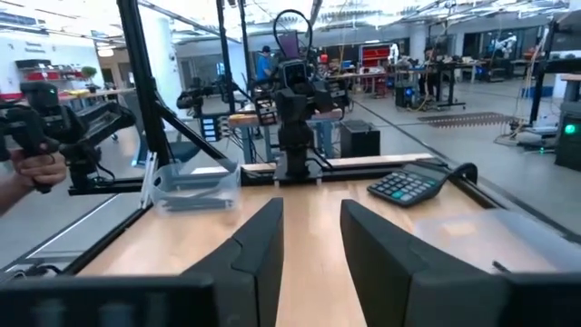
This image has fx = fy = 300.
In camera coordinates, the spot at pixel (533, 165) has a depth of 112.1 in.
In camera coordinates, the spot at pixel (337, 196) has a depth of 26.0 in.
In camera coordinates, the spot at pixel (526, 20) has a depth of 202.1 in.
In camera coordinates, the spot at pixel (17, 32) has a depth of 162.4 in.
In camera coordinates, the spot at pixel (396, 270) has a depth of 2.7 in.
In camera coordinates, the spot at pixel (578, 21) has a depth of 116.0 in.
